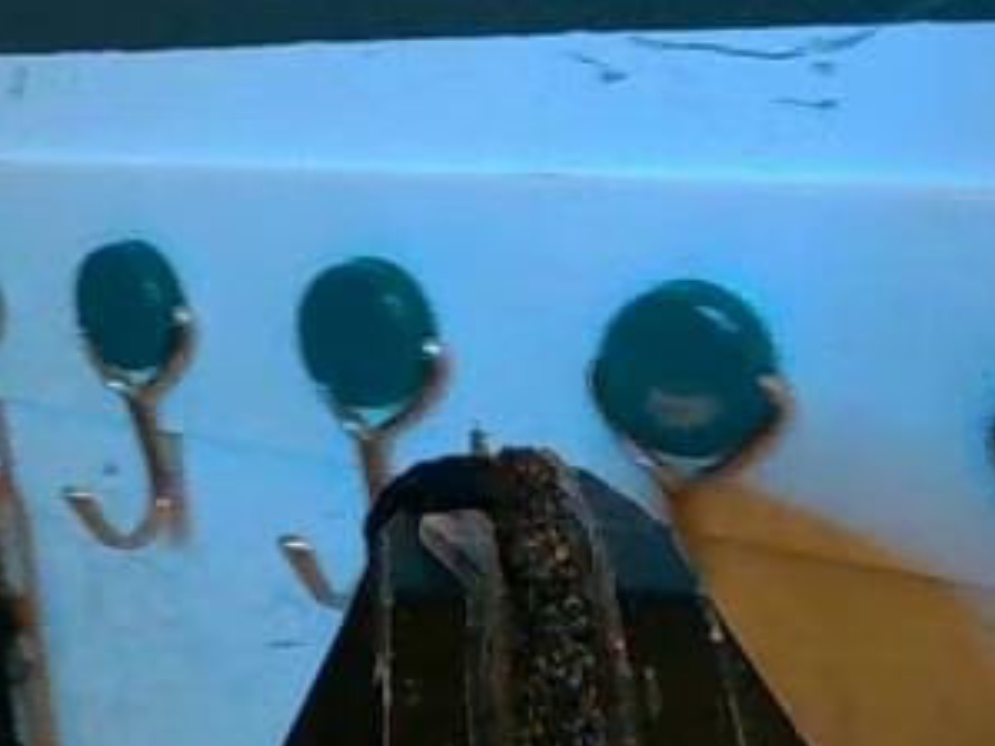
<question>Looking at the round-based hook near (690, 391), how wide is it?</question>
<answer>1.9 cm</answer>
